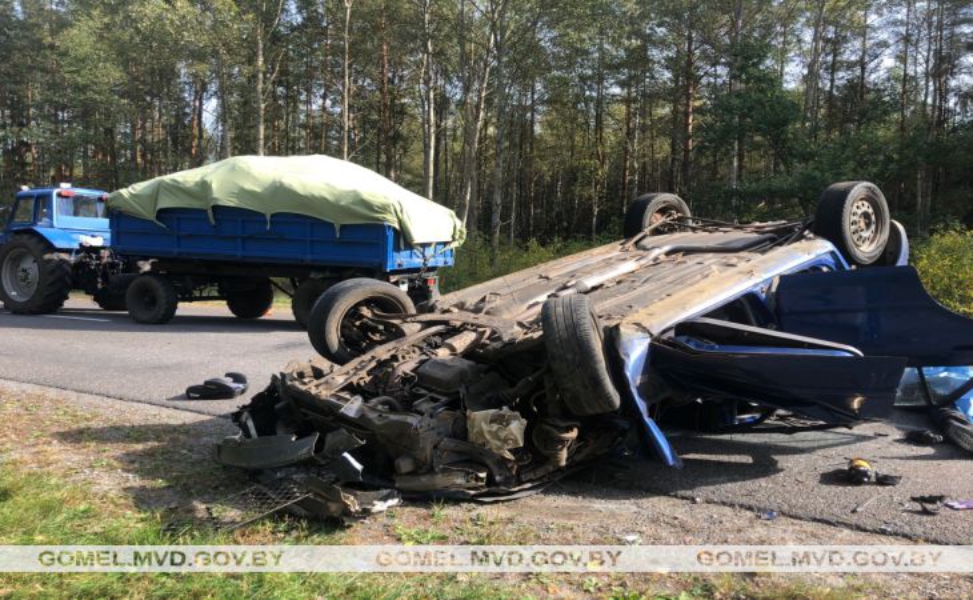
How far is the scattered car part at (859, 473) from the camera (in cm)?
368.9
